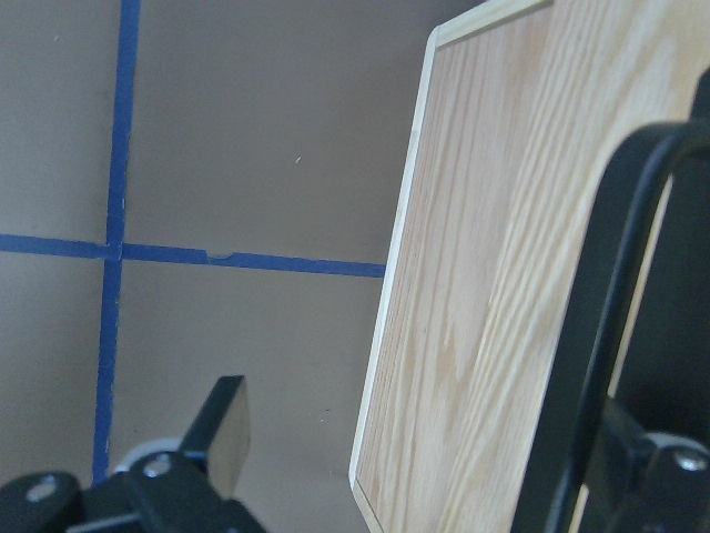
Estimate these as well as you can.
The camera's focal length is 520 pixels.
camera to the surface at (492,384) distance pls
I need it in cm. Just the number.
23.2
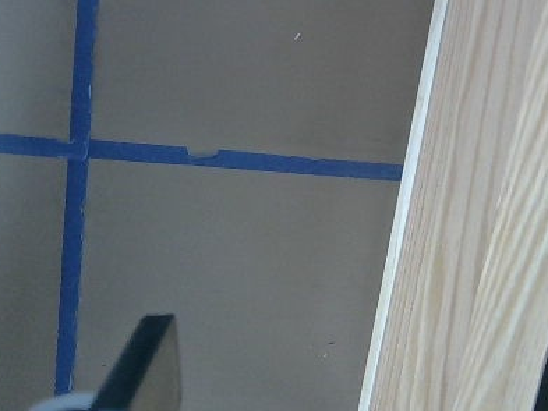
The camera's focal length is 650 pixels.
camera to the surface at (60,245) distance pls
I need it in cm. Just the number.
35.1
